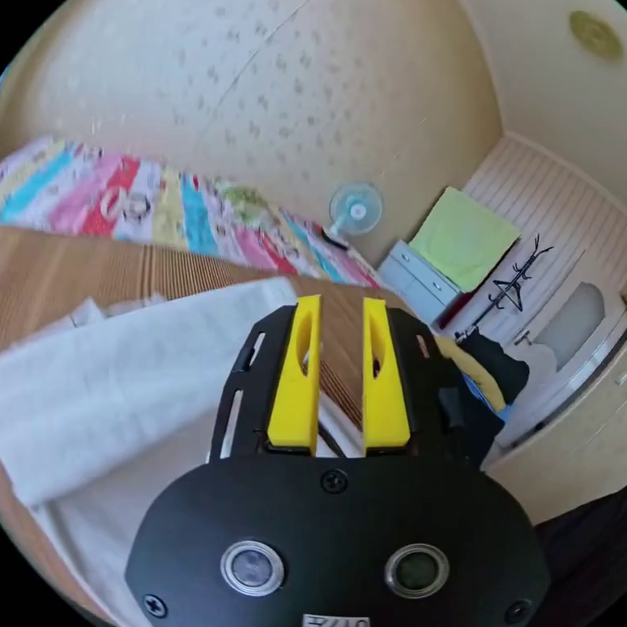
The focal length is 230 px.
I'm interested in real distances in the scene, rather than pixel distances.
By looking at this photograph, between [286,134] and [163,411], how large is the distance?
148.1 cm

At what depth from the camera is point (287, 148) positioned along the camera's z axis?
1.20 meters

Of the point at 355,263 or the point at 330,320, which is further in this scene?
the point at 355,263

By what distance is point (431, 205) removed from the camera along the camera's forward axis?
7.218 feet

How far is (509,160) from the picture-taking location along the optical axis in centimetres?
177.6

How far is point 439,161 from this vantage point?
1.77 m

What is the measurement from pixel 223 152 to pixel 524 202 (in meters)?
3.06

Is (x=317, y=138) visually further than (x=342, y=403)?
Yes

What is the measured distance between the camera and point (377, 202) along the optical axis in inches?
55.16

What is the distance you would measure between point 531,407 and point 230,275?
285.0 centimetres

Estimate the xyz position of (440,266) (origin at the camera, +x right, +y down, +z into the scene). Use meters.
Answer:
(1.339, -0.501, 2.147)

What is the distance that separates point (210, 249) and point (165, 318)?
0.40m

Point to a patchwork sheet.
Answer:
[99, 190]

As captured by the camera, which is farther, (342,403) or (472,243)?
(472,243)

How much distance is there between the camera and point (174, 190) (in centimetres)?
84.2

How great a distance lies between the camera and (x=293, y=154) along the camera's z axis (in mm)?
1243

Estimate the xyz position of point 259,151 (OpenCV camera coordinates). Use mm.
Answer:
(-349, -948, 1144)

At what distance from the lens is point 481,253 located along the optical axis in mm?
1880
